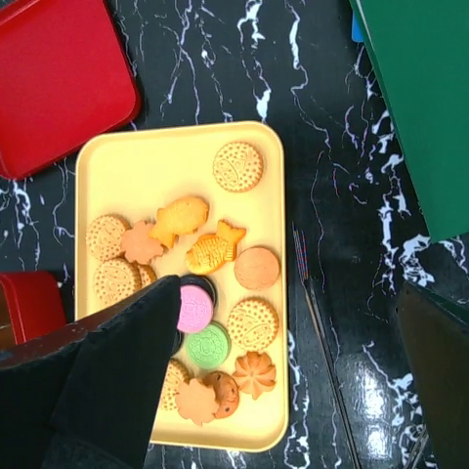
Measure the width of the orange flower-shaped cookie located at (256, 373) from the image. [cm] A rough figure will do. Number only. 4
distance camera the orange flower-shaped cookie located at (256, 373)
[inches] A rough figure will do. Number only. 14
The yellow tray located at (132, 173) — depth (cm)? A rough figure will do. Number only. 39
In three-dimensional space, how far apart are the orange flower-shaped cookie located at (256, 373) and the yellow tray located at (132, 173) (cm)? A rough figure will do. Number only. 24
